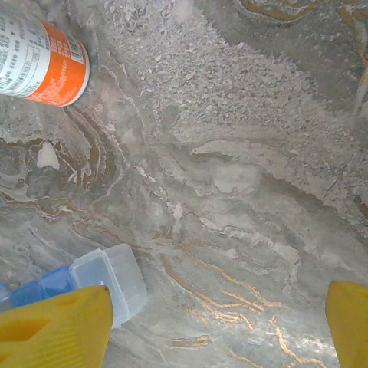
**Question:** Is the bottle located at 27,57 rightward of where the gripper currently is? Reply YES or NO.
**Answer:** NO

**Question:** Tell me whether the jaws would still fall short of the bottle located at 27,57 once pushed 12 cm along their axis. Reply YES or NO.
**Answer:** NO

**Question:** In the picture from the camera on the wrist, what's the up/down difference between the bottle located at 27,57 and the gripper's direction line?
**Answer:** 6.6 cm up

